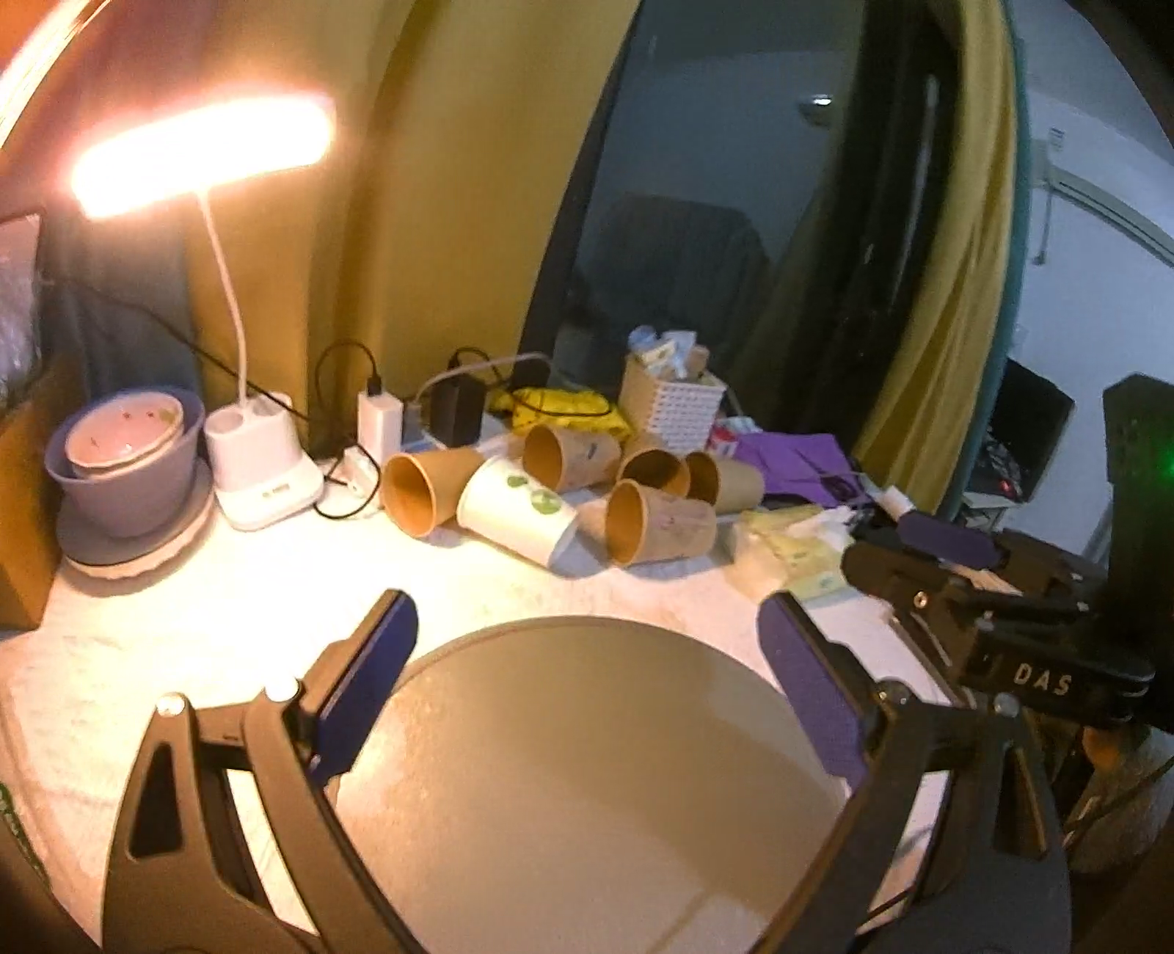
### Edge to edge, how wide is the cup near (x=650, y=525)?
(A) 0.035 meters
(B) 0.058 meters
(B) 0.058 meters

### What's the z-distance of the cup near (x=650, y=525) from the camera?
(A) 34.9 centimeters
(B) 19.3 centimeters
(A) 34.9 centimeters

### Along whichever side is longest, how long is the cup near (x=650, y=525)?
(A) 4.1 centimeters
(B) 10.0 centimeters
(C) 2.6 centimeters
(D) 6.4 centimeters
(B) 10.0 centimeters

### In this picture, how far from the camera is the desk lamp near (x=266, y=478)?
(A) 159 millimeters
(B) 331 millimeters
(B) 331 millimeters

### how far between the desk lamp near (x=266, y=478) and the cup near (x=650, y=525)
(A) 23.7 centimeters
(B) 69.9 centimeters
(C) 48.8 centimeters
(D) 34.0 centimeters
(D) 34.0 centimeters

